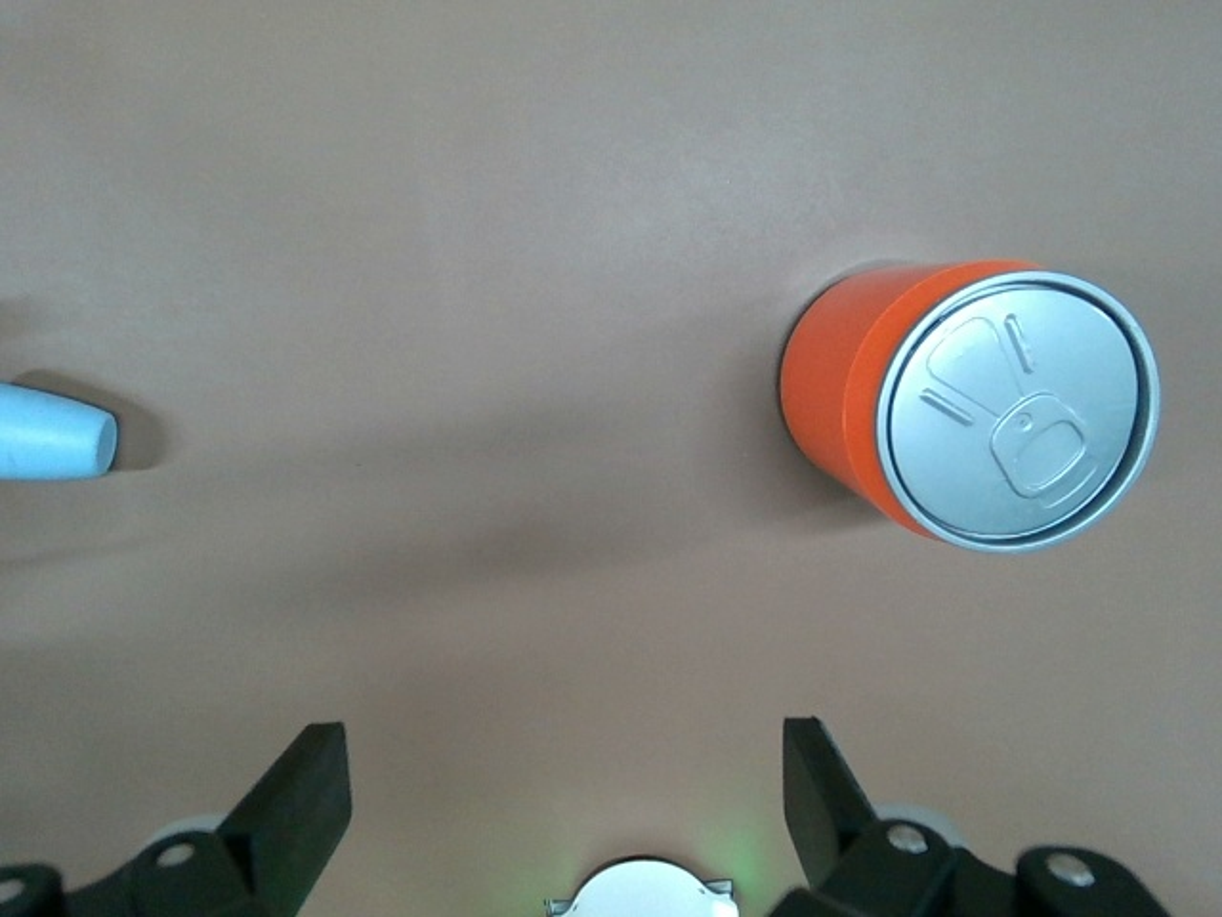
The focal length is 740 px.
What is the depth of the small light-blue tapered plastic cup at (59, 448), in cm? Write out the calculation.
Physical size ≈ 6.4 cm
Edge pixels: (59, 396), (59, 478)
Size in the image = 478 - 396 = 82 px
Depth = focal length * physical size / size in the image = 740 * 6.4 / 82 = 57.8 cm
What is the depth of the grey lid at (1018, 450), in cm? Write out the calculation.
Physical size ≈ 16.4 cm
Edge pixels: (1018, 272), (1018, 549)
Size in the image = 549 - 272 = 277 px
Depth = focal length * physical size / size in the image = 740 * 16.4 / 277 = 43.8 cm
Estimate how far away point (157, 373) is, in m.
0.605
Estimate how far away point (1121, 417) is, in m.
0.433
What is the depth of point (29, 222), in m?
0.576
